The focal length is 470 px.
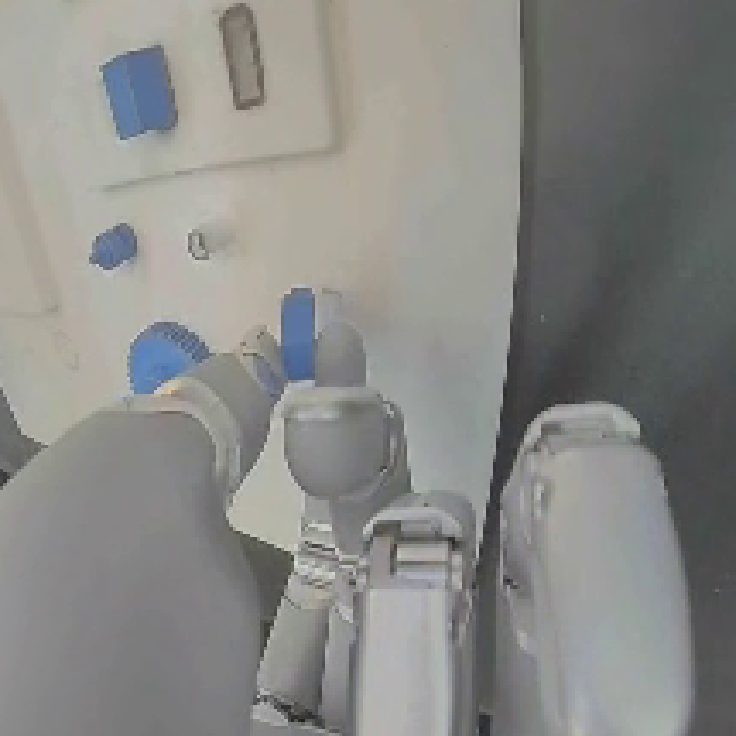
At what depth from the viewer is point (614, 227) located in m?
0.12

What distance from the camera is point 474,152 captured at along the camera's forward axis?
0.12 metres

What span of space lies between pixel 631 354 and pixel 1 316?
0.36 metres

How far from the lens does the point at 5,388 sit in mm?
308

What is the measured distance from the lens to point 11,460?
37.8 centimetres

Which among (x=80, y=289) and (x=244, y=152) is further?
(x=80, y=289)

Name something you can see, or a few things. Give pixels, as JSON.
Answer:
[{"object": "small blue peg", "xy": [296, 337]}]

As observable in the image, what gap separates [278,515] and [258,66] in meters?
0.16

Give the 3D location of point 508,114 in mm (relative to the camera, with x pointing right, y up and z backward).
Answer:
(38, 52, -117)

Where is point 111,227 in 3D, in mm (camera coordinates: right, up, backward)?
(-111, 54, -184)

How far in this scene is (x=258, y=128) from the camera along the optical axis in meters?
0.14

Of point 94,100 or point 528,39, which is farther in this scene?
point 94,100

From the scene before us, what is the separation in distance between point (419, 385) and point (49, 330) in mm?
227

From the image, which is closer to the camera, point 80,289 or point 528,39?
point 528,39

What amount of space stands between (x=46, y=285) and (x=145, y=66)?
144 millimetres

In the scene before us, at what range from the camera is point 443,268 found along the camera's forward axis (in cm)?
14.2

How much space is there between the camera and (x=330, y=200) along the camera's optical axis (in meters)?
0.14

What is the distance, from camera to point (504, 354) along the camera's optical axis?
0.15 metres
